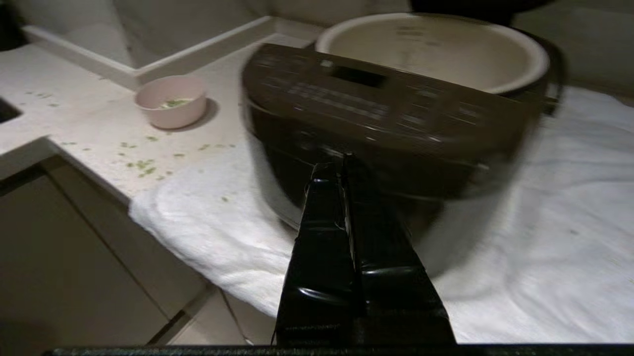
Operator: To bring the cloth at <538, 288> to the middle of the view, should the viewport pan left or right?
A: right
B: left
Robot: A: right
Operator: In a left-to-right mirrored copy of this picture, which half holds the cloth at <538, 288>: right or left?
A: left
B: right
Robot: A: left
